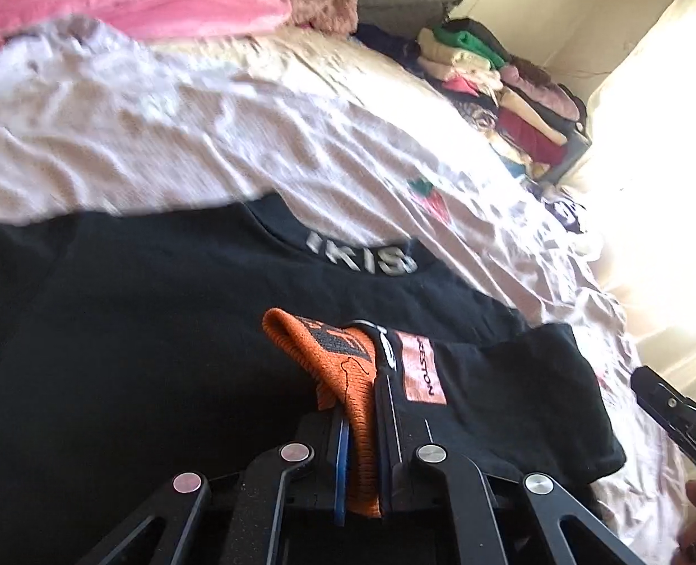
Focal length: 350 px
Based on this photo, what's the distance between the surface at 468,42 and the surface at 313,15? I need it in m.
0.767 meters.
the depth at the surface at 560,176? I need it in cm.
161.6 centimeters.
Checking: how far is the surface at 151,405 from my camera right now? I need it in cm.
12.3 centimeters.
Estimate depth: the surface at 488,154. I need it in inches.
33.3 inches.
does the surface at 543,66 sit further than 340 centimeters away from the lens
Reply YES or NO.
NO.
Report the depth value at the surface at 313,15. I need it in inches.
43.6 inches.
